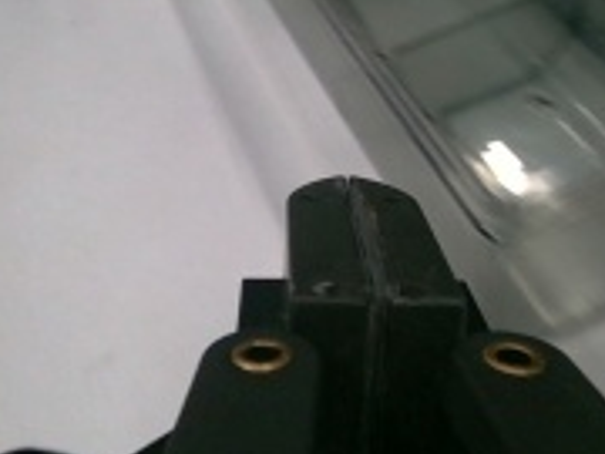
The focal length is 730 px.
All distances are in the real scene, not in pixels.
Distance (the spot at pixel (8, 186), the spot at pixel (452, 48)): 0.122 metres
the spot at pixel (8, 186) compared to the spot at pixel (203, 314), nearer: The spot at pixel (203, 314)
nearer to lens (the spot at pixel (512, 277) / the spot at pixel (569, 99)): The spot at pixel (512, 277)
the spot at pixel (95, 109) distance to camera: 0.201 metres
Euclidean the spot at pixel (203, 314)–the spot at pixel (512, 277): 0.065 metres
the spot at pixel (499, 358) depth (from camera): 0.066 metres
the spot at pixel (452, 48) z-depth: 0.193 metres
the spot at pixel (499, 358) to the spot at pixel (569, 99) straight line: 0.128 metres
